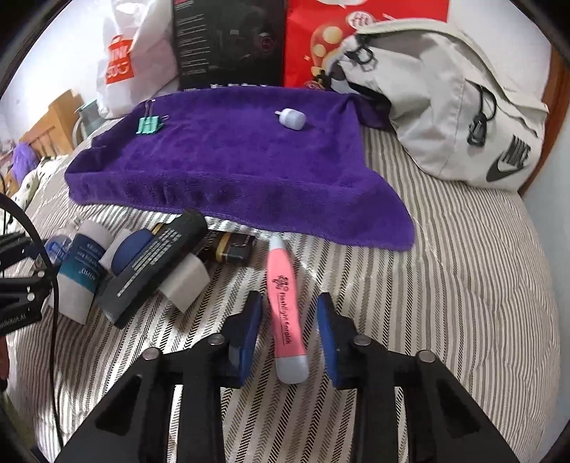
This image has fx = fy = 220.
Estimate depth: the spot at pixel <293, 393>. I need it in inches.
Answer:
3.8 in
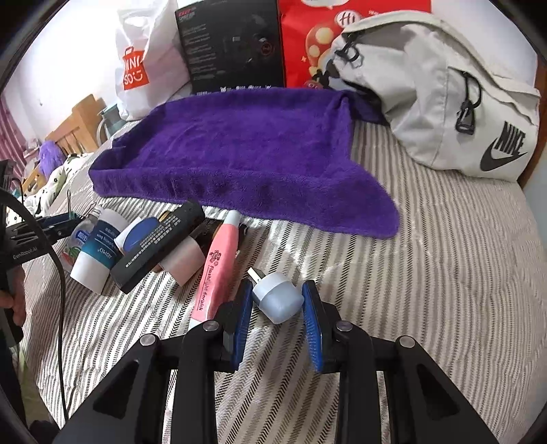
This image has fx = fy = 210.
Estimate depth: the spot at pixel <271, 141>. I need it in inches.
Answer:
8.8 in
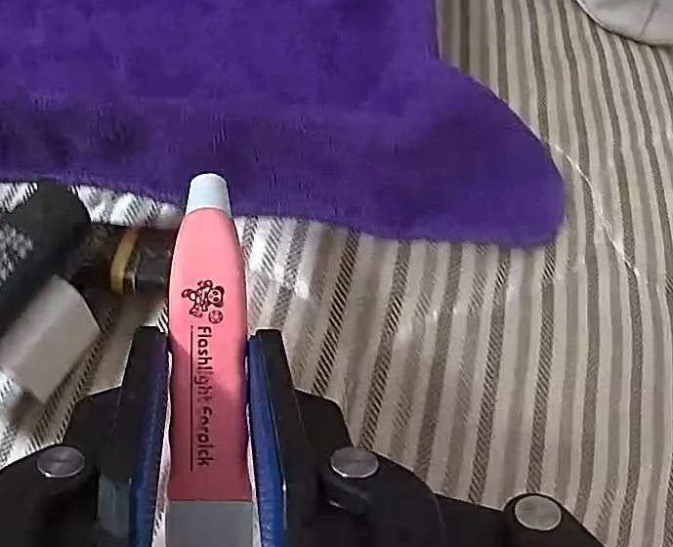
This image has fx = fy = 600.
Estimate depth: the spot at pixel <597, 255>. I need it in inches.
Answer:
7.3 in
